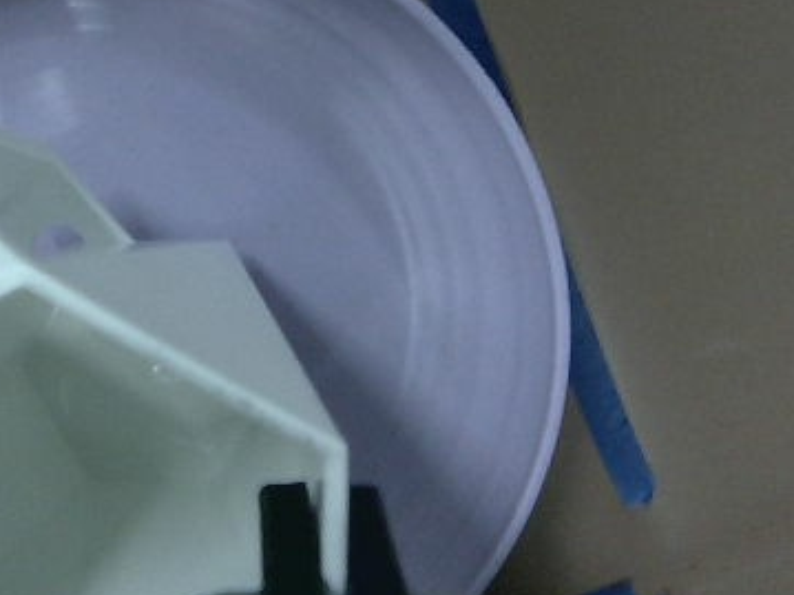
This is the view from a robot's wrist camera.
How far is the pale lavender plate near 268,124 from the fingertips, broken down into sideways, up-down and forward-back? I need it in centimetres.
Answer:
0.9 cm left, 6.0 cm up and 7.7 cm forward
Do you need to move left to be aligned with the white faceted cup near 27,456?
Answer:
Yes
10 cm forward along the gripper axis — would that still leave it short of the white faceted cup near 27,456?
Answer:
No
